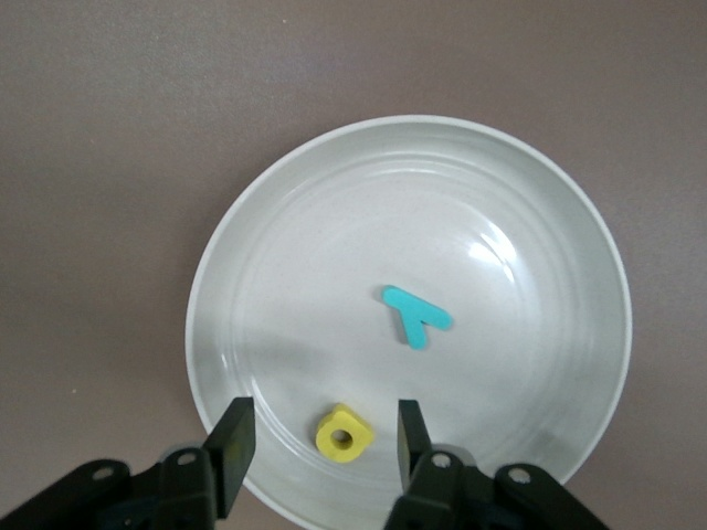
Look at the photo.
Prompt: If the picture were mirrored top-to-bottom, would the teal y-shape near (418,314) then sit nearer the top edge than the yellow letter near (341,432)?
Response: no

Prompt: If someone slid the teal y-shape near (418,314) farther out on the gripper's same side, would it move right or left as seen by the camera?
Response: right

